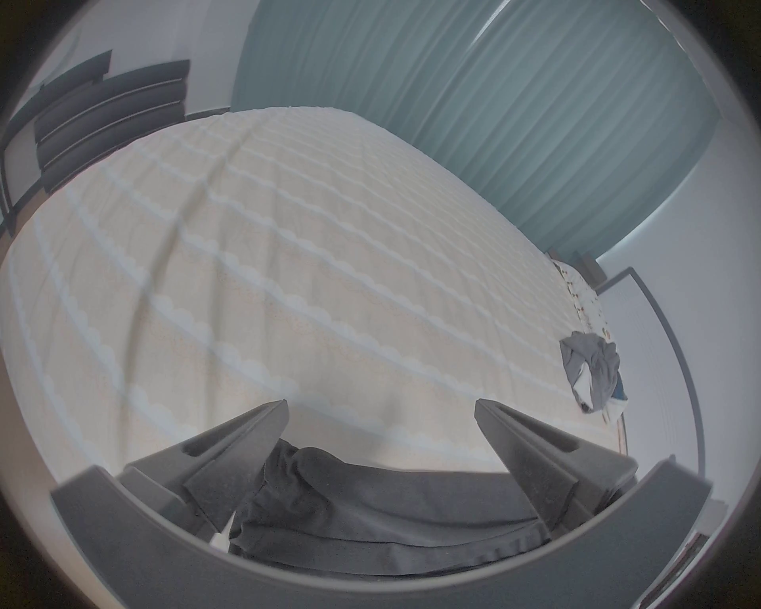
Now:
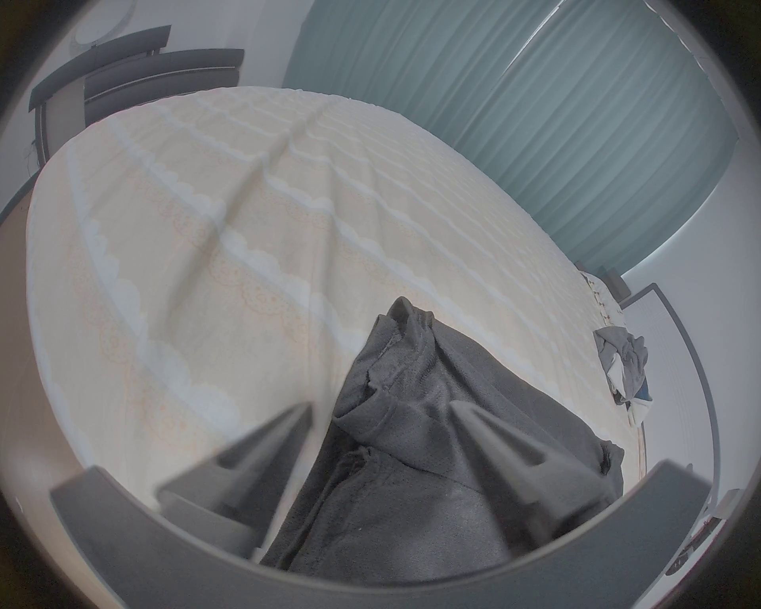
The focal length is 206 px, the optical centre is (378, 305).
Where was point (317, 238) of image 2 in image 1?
[200, 379]
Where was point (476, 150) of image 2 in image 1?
[439, 140]
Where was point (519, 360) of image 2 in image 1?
[433, 439]
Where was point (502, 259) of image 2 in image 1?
[439, 304]
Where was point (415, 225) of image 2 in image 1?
[315, 310]
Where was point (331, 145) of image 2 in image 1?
[232, 207]
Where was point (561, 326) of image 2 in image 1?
[513, 361]
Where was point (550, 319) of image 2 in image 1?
[496, 361]
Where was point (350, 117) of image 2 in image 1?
[276, 140]
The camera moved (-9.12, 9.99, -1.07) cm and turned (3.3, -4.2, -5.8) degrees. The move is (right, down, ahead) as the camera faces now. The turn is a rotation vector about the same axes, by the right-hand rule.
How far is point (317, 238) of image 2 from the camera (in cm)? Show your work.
Match in image 1: (200, 379)
Lens distortion: too large to triangulate
Estimated depth ≈ 14.2 cm
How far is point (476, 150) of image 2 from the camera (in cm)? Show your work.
Match in image 1: (439, 140)
Lens distortion: too large to triangulate
Estimated depth ≈ 109.1 cm
